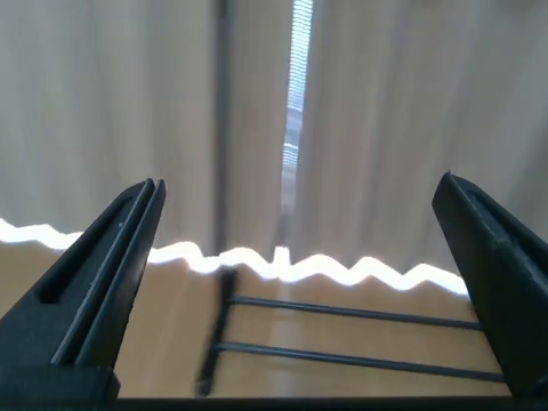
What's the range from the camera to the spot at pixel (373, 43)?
Approx. 33.6 inches
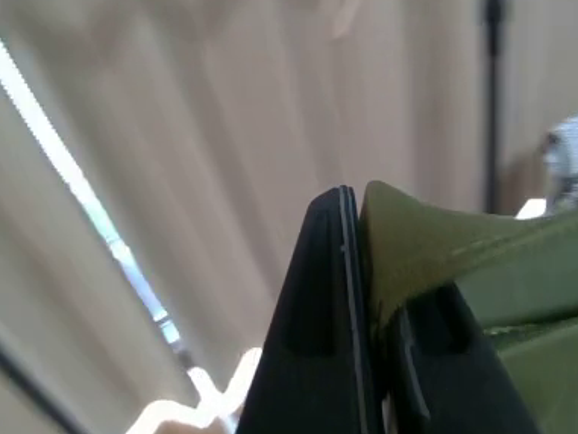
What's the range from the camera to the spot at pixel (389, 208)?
Approx. 4.4 inches
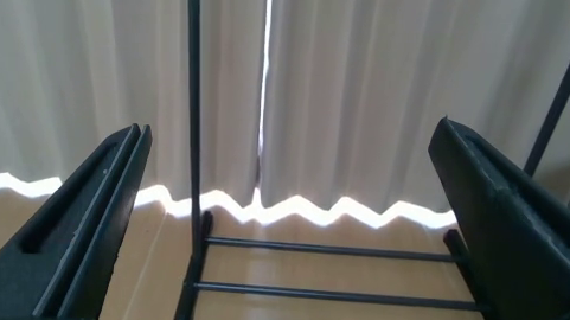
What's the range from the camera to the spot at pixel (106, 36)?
Approx. 37.9 inches
